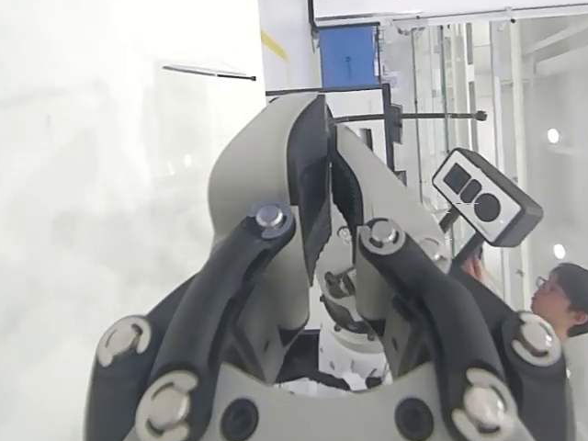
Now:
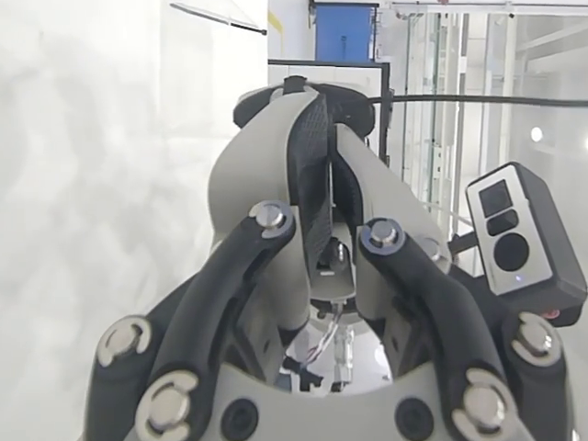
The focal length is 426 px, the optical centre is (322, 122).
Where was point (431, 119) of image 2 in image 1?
[444, 130]
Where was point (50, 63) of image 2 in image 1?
[43, 137]
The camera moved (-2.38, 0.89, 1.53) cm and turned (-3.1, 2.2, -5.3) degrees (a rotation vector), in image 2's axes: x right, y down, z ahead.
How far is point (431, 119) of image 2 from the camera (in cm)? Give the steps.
In image 1: (444, 130)
Lens distortion: small
With the camera's turn undone = (444, 130) rotated by (3.1, -2.2, 5.3) degrees = (426, 117)
Shift in x = 426 − 431 = -5 px, too small to triangulate
Depth by eye ≈ 421.9 cm
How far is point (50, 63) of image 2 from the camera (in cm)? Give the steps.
In image 1: (43, 137)
Lens distortion: small
With the camera's turn undone = (43, 137) rotated by (3.1, -2.2, 5.3) degrees = (20, 87)
Shift in x = 20 − 50 = -30 px
Pixels from centre = 20 − 322 = -302 px
Depth = (focal length × move right − pixels from centre × move ahead) ÷ shift = (426 × (-2.38) − (-302) × 1.53) ÷ (-30) = (-1013.88 − (-462.06)) ÷ (-30) = -551.82 ÷ (-30) = 18.4 cm
